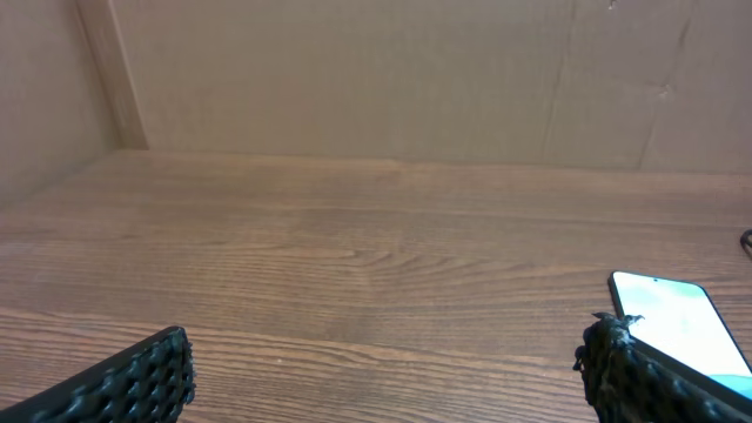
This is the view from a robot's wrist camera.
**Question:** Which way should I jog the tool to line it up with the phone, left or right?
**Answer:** right

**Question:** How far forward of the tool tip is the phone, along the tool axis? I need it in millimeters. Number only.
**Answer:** 159

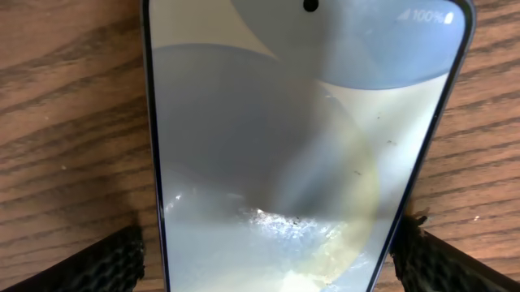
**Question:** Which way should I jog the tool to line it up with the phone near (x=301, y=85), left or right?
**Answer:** right

